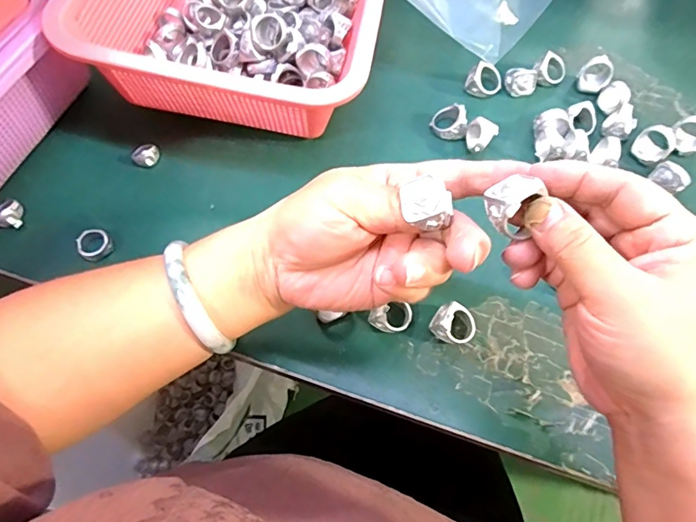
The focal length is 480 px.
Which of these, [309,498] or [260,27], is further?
[260,27]

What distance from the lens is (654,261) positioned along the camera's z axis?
0.20m

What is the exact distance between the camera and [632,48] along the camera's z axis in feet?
1.46

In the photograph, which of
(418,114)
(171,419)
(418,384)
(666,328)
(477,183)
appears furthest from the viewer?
(171,419)

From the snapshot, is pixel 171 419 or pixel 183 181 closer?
pixel 183 181

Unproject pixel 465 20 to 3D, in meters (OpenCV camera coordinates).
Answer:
(0.093, -0.192, 0.382)

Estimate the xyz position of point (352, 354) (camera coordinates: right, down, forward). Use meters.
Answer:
(0.003, 0.063, 0.322)

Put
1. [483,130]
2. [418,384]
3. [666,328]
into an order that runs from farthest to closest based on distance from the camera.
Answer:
[483,130], [418,384], [666,328]

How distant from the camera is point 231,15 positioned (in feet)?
1.32

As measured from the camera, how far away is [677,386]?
0.599 feet

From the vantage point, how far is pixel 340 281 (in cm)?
24.6

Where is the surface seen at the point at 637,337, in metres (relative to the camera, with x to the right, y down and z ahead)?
(0.111, 0.029, 0.183)

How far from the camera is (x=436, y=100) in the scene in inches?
16.40

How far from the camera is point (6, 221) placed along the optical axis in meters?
0.35

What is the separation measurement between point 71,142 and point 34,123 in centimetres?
3.0

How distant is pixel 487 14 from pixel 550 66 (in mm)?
74

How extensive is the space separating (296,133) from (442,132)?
0.12 metres

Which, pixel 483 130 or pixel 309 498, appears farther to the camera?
pixel 483 130

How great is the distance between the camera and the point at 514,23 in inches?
16.10

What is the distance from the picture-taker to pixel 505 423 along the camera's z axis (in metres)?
0.30

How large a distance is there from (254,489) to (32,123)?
324mm

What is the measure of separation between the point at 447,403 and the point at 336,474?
13.0 centimetres

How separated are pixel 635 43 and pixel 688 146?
0.427 feet
